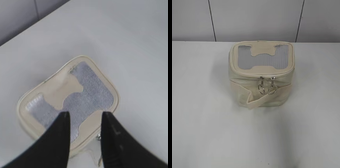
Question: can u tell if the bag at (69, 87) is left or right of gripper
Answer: Left.

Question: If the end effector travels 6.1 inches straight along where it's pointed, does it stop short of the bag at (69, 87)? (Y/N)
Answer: Y.

